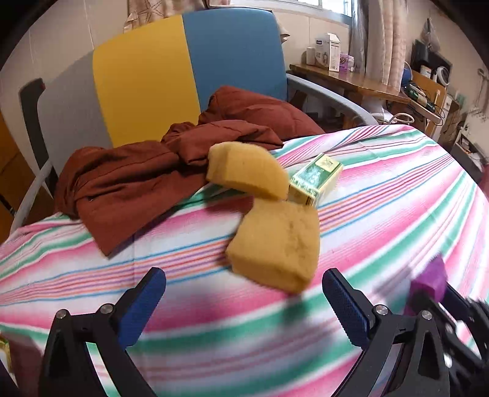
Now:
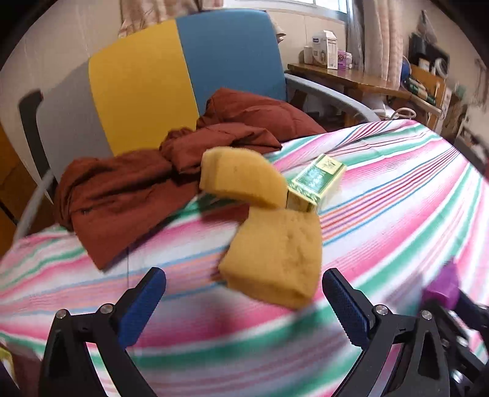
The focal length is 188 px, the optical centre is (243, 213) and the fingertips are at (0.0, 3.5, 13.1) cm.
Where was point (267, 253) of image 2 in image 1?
[270, 239]
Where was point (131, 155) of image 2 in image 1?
[137, 146]
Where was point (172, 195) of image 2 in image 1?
[178, 186]
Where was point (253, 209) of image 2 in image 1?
[258, 200]
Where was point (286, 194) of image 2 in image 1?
[288, 188]
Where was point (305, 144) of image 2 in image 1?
[305, 143]
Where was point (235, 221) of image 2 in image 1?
[240, 211]
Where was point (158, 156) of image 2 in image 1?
[165, 148]
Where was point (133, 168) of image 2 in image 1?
[140, 158]
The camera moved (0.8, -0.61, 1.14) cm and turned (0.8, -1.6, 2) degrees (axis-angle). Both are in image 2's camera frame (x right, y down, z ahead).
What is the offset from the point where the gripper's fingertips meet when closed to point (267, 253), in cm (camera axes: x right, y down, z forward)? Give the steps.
In image 1: (270, 239)
Lens distortion: small
Without the rotation = (270, 239) rotated by (-0.8, 1.6, -2) degrees = (276, 241)
Shift in y = 241 - 253 = -12 px
Pixels from centre = 241 - 213 = 28 px
Depth = (focal length × move down - pixels from centre × move ahead) / shift = (188 × (-0.61) - 28 × 1.14) / (-12) = (-114.68 - 31.92) / (-12) = -146.6 / (-12) = 12.2 cm
Right of the camera = (x - centre x) × depth / focal length = (267 - 243) × 12.2 / 188 = 1.6 cm
Down from the camera = (y - centre y) × depth / focal length = (253 - 213) × 12.2 / 188 = 2.6 cm
From the fingertips = (right, down, depth) - fingertips = (1.6, 2.6, 12.2) - (0.0, 3.5, 13.1) = (1.6, -0.9, -0.9) cm
Between the fingers? maybe
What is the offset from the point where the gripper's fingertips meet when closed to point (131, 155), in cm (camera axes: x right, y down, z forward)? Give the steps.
In image 1: (137, 146)
Lens distortion: too large to triangulate
Depth by eye ≈ 17.8 cm
Right of the camera ≈ -12.6 cm
Down from the camera ≈ -6.6 cm
From the fingertips = (right, down, depth) - fingertips = (-12.6, -6.6, 17.8) - (0.0, 3.5, 13.1) = (-12.6, -10.1, 4.7) cm
Between the fingers? no
